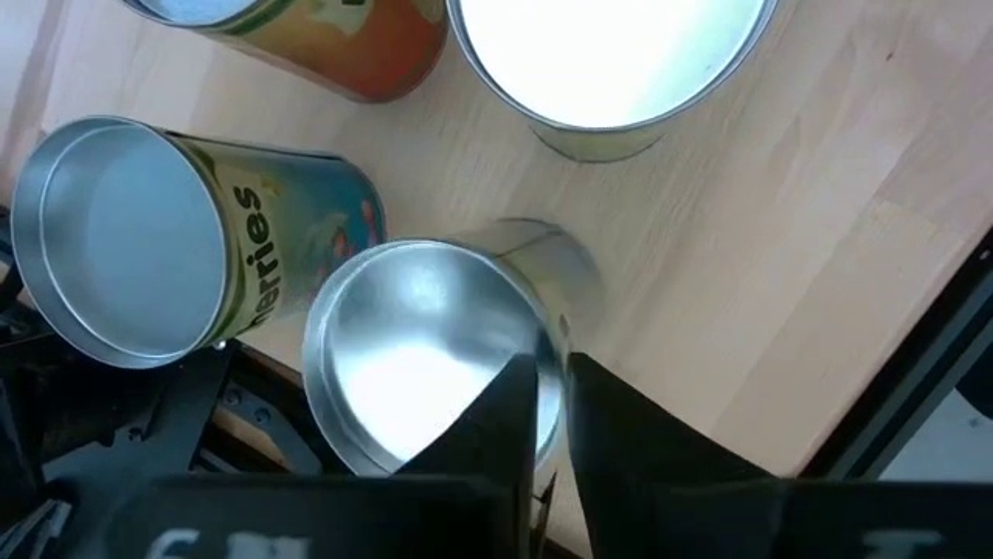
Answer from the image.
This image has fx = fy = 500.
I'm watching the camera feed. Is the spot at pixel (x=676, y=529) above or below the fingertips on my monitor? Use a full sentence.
The spot at pixel (x=676, y=529) appears below the fingertips in the 2D image.

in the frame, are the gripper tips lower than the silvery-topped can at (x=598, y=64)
Yes.

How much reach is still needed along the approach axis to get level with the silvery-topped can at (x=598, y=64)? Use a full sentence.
Looking down the gripper's axis, the fingertips are behind the silvery-topped can at (x=598, y=64) by 1.7 cm.

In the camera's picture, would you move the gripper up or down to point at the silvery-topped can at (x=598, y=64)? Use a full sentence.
Aiming the end effector at the silvery-topped can at (x=598, y=64) requires, in the camera image, a move up.

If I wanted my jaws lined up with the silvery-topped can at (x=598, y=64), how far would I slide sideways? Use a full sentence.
To line the gripper up with the silvery-topped can at (x=598, y=64), it needs to move 1.0 cm to the right.

